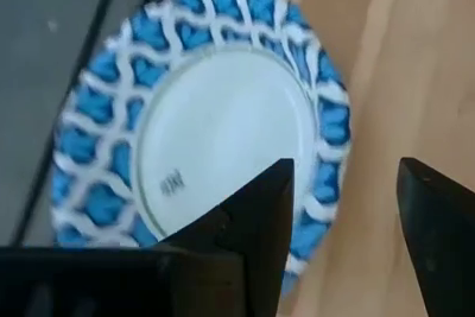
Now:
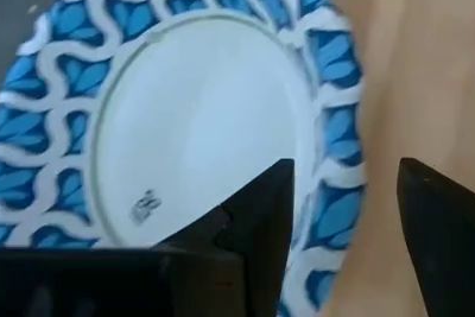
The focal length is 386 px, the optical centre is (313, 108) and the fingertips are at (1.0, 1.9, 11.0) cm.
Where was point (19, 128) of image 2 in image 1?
[93, 104]
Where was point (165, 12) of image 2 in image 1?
[219, 37]
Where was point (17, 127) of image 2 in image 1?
[92, 103]
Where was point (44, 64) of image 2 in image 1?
[120, 59]
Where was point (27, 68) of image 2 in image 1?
[109, 60]
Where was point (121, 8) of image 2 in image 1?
[187, 28]
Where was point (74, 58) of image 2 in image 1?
[142, 58]
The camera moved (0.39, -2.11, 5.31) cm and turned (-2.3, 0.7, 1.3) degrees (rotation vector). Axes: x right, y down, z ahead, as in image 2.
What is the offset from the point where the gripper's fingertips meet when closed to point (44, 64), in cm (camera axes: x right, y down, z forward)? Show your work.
Match in image 1: (120, 59)
Lens distortion: small
Corrected for the turn = (120, 59) rotated by (2.3, -0.7, -1.3) degrees = (112, 47)
Disparity in x = 112 − 44 = 68 px
Pixels from centre = 112 − 313 = -201 px
Depth = (focal length × move right − pixels from centre × move ahead) / disparity = (386 × 0.39 − (-201) × 5.31) / 68 = (150.54 − (-1067.31)) / 68 = 1217.85 / 68 = 17.9 cm
Right of the camera = (x − centre x) × depth / focal length = (44 − 313) × 17.9 / 386 = -12.5 cm
Down from the camera = (y − centre y) × depth / focal length = (64 − 108) × 17.9 / 386 = -2.0 cm
Offset = (right, down, depth) − fingertips = (-12.5, -2.0, 17.9) − (1.0, 1.9, 11.0) = (-13.5, -3.9, 6.9) cm
Between the fingers? no
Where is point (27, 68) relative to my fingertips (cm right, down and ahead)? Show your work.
Match in image 1: (109, 60)
Lens distortion: small
Corrected for the turn = (109, 60) rotated by (2.3, -0.7, -1.3) degrees = (101, 49)
Disparity in x = 101 − 27 = 74 px
Pixels from centre = 101 − 313 = -212 px
Depth = (focal length × move right − pixels from centre × move ahead) / disparity = (386 × 0.39 − (-212) × 5.31) / 74 = (150.54 − (-1125.72)) / 74 = 1276.26 / 74 = 17.2 cm
Right of the camera ≈ -12.9 cm
Down from the camera ≈ -1.8 cm
Offset = (right, down, depth) − fingertips = (-12.9, -1.8, 17.2) − (1.0, 1.9, 11.0) = (-13.9, -3.7, 6.2) cm
Between the fingers? no
